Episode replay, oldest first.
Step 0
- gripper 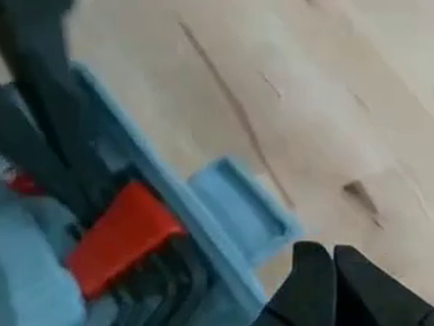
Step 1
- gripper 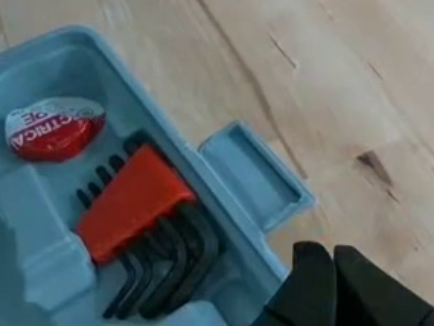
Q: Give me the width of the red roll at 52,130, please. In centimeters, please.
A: 3 centimeters.
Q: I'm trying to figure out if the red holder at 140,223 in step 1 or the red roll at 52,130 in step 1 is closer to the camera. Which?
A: The red holder.
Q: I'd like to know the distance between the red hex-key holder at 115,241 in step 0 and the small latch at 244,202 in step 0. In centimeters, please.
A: 4 centimeters.
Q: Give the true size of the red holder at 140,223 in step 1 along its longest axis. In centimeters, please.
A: 4 centimeters.
